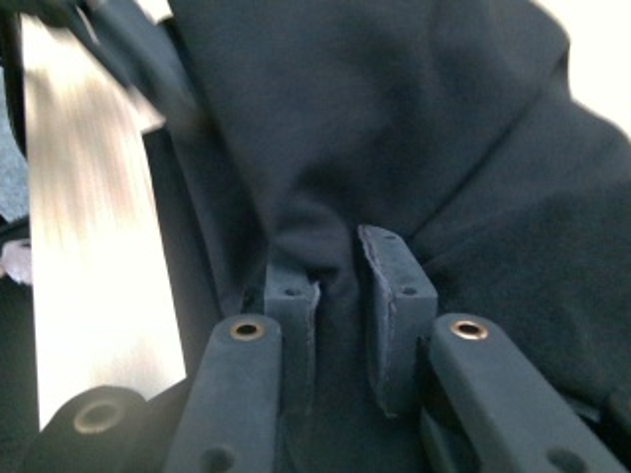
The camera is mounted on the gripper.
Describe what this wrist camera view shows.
A large piece of dark, soft cloth fills much of the view, with folds running through it. Two dark gripper fingers with brass-coloured rings reach in from the bottom, with the cloth bunched around and between their tips. A pale, wood-like strip runs along the left side, and bright, washed-out areas show in the upper corners.
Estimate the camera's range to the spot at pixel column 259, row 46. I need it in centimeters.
11 cm
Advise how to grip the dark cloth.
Pinch a fold gently but firmly.
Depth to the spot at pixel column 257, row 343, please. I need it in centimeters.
7 cm
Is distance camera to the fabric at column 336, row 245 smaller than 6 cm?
no
